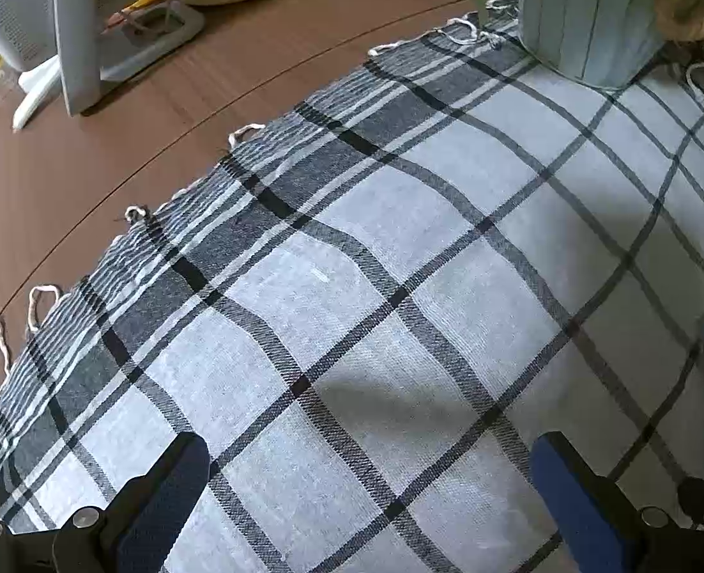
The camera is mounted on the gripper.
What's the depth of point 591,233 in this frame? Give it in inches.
Roughly 6.5 inches from the viewpoint.

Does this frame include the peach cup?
No.

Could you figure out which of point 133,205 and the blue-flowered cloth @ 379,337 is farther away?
I can't spot any blue-flowered cloth.

